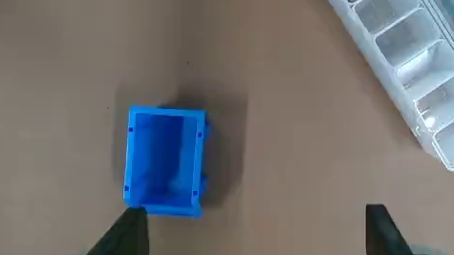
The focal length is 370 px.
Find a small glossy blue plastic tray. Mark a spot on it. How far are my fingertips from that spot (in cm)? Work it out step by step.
Where the fingertips would meet: at (260, 207), depth ≈ 15.6 cm
Small glossy blue plastic tray: at (165, 181), depth ≈ 62.1 cm
Forward = object depth - fingertip depth = 62.1 - 15.6 = 46.5 cm
Right of the fingertips ≈ -18.4 cm
Down from the fingertips ≈ 12.0 cm
Straight-line distance = sqrt(forward^2 + right^2 + down^2) = sqrt(46.5^2 + (-18.4)^2 + 12.0^2) = 51.4 cm
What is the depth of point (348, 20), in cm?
57.5
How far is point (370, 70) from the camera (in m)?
0.629
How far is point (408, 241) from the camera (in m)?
0.631
